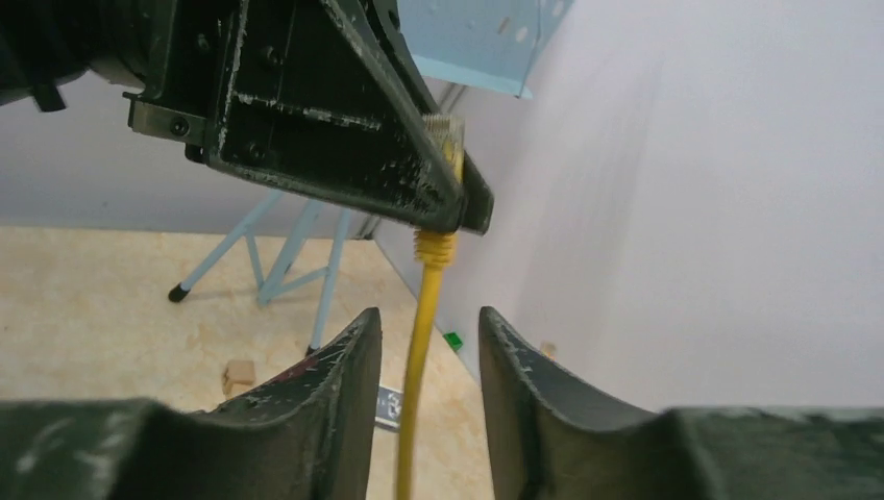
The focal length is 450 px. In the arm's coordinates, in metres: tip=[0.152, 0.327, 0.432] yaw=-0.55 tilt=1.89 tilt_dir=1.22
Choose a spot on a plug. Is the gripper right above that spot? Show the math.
Plug: at (445, 131)
Going straight down, the gripper lands: below the image
Error right in the image ≈ -0.027 m
Error up in the image ≈ 0.009 m
Image right, in the arm's axes = (cos(yaw), sin(yaw)) = (cos(-0.55), sin(-0.55)) = (0.853, -0.523)
Image up, in the arm's axes = (-sin(yaw), cos(yaw)) = (0.523, 0.853)
Move = error right * image right + error up * image up = -0.027 * (0.853, -0.523) + 0.009 * (0.523, 0.853) = (-0.018, 0.022) m
New position = tip + move = (0.152, 0.327) + (-0.018, 0.022) = (0.134, 0.349) m
Length of the move = sqrt((-0.018)^2 + 0.022^2) = 0.028 m
Lined up (within 0.02 m)? 0.028 >= 0.02, so no
